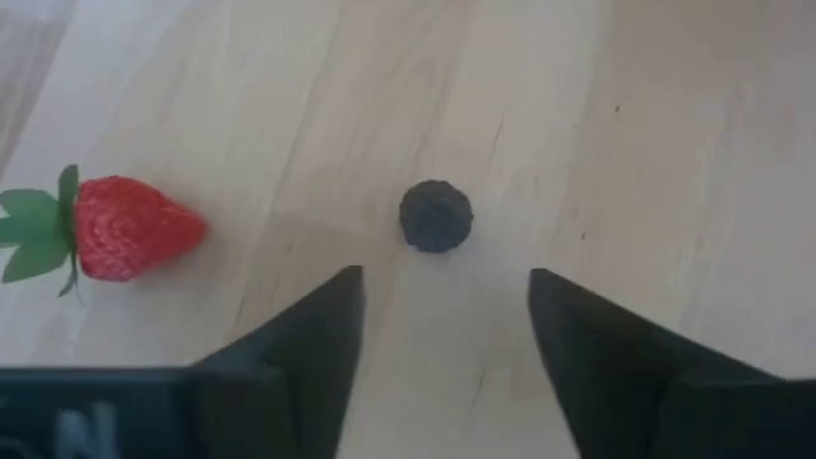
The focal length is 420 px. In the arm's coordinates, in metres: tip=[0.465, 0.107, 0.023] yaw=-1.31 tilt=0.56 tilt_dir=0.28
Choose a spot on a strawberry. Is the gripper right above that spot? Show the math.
Strawberry: pixel (120, 230)
Where the gripper would land: (439, 300)
Offset right in the image ≈ -0.089 m
Offset up in the image ≈ 0.018 m
Image right, in the arm's axes = (cos(yaw), sin(yaw)) = (cos(-1.31), sin(-1.31)) = (0.258, -0.966)
Image up, in the arm's axes = (-sin(yaw), cos(yaw)) = (0.966, 0.258)
Move = offset right × image right + offset up × image up = -0.089 × (0.258, -0.966) + 0.018 × (0.966, 0.258) = (-0.006, 0.091) m
New position = tip + move = (0.465, 0.107) + (-0.006, 0.091) = (0.459, 0.198) m
Distance to move = √((-0.006)² + 0.091²) = 0.091 m
Lined up (within 0.02 m)? 0.091 ≥ 0.02, so no
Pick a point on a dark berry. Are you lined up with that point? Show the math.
Dark berry: pixel (436, 216)
Where the gripper would land: (439, 300)
Offset right in the image ≈ -0.002 m
Offset up in the image ≈ 0.023 m
Image right, in the arm's axes = (cos(yaw), sin(yaw)) = (cos(-1.31), sin(-1.31)) = (0.258, -0.966)
Image up, in the arm's axes = (-sin(yaw), cos(yaw)) = (0.966, 0.258)
Move = offset right × image right + offset up × image up = -0.002 × (0.258, -0.966) + 0.023 × (0.966, 0.258) = (0.022, 0.008) m
New position = tip + move = (0.465, 0.107) + (0.022, 0.008) = (0.487, 0.115) m
Distance to move = √(0.022² + 0.008²) = 0.023 m
Lined up (within 0.02 m)? 0.023 ≥ 0.02, so no
